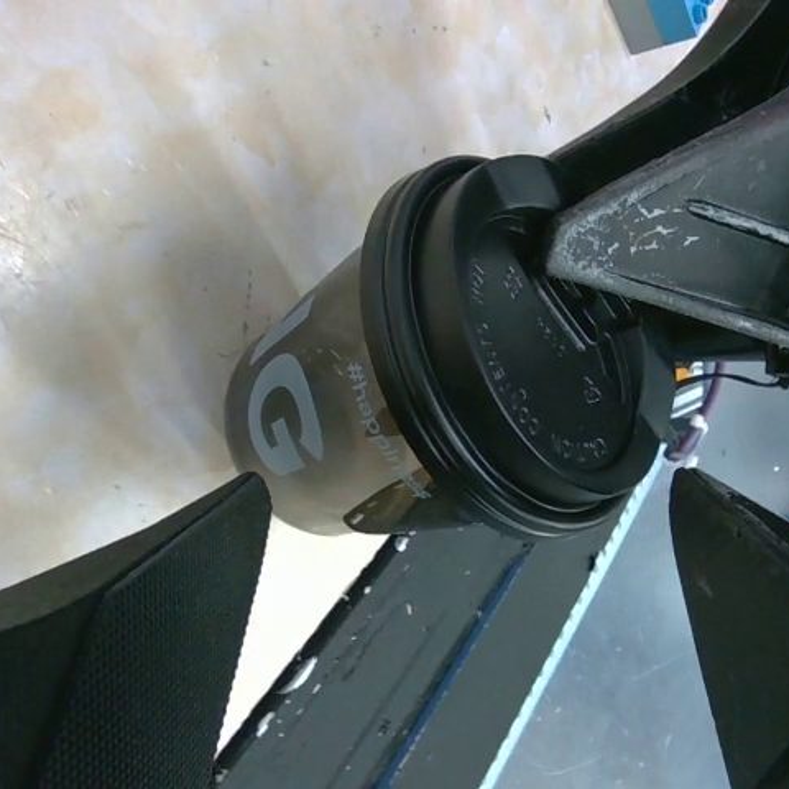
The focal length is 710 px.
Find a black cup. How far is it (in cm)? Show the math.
Location: (444, 395)
Edge pixels: (359, 251), (522, 535)
Span in the image = √((522 − 359)² + (535 − 251)²) = 327 px
Actual span ≈ 6.4 cm
Depth = focal length × actual span ÷ span in the image = 710 × 6.4 ÷ 327 = 13.9 cm
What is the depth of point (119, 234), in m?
0.18
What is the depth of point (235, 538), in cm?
12.6
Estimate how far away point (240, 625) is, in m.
0.13
